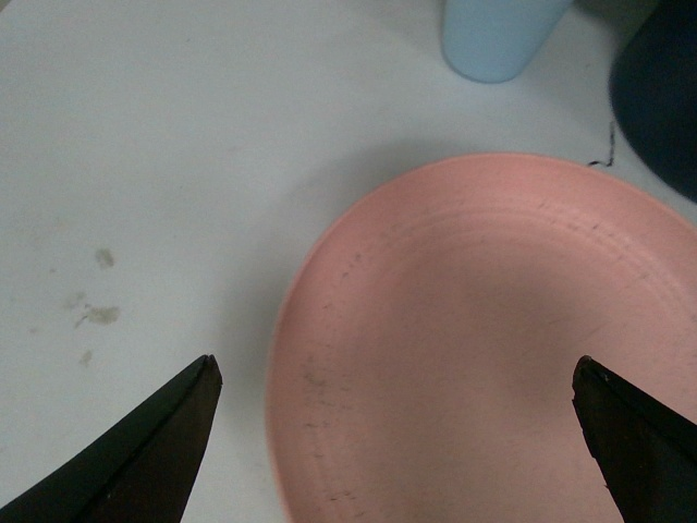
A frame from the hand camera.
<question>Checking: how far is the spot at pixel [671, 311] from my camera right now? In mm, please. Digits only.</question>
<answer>210</answer>
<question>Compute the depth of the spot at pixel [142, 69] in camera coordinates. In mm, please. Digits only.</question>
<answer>261</answer>
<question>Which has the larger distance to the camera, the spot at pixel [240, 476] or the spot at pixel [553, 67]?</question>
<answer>spot at pixel [553, 67]</answer>
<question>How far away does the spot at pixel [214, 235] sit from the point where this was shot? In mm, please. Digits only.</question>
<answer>221</answer>
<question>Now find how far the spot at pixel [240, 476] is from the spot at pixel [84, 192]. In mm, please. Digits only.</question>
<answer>166</answer>
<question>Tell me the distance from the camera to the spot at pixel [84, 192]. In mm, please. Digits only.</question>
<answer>229</answer>
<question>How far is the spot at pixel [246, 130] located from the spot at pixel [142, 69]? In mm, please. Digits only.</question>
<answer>81</answer>
